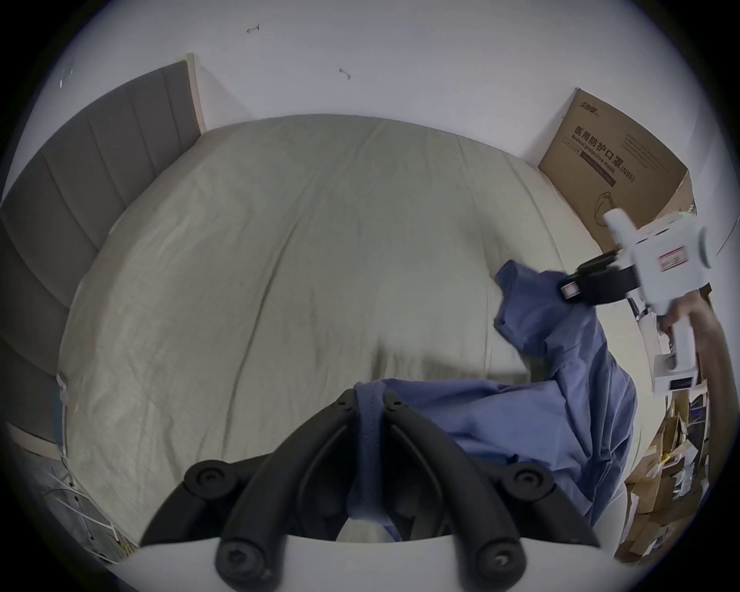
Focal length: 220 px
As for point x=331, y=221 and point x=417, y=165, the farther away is point x=417, y=165.
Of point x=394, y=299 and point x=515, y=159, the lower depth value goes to point x=394, y=299.
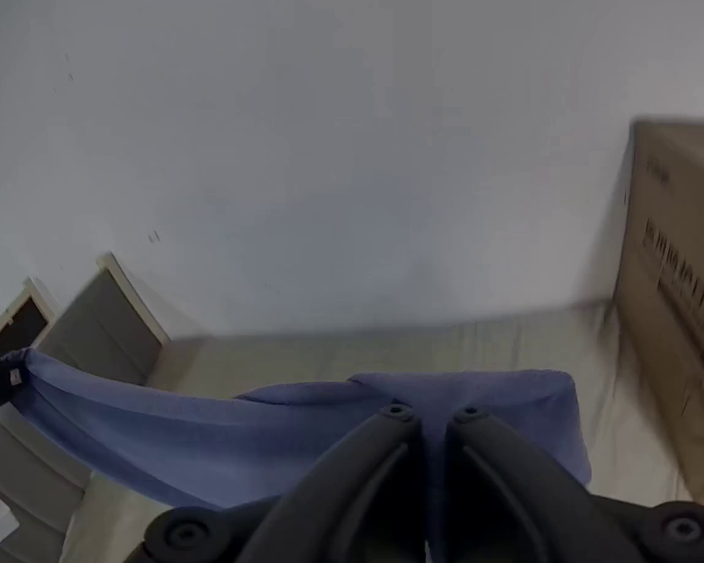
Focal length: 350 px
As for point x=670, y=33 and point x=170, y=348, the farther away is point x=170, y=348.
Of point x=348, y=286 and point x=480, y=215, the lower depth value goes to point x=480, y=215.
